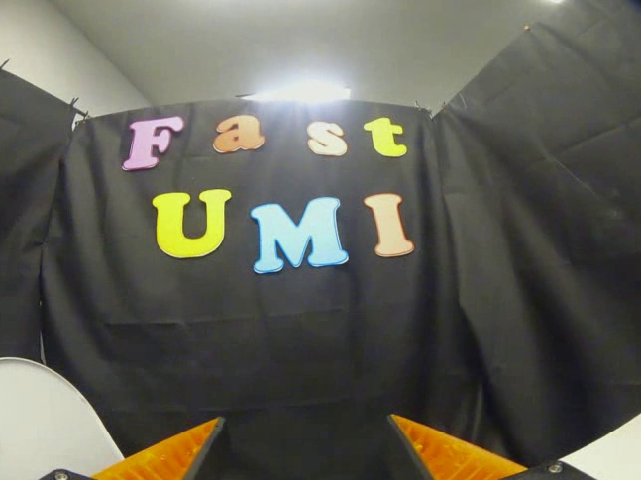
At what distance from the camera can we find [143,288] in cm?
107.4

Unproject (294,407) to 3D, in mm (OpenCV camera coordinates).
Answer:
(-88, 658, 980)

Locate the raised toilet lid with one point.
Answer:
[30, 423]

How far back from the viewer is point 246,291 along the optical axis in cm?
113.9

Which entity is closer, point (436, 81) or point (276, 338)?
point (276, 338)

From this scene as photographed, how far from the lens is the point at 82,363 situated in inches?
35.08

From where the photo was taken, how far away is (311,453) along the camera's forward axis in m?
0.912

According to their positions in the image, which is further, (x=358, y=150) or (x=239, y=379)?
(x=358, y=150)

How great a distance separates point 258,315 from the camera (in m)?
1.107

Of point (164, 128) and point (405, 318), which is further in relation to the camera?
point (164, 128)

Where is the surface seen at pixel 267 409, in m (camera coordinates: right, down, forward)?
(-0.182, 0.664, 0.966)

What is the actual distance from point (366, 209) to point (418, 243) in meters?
0.269

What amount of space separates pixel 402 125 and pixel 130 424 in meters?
2.007

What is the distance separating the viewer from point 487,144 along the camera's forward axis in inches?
46.24

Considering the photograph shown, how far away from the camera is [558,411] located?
1.977 ft

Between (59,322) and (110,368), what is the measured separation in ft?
0.975

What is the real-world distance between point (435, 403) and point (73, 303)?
1480 mm

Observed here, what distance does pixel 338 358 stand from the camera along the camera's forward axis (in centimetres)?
107.0
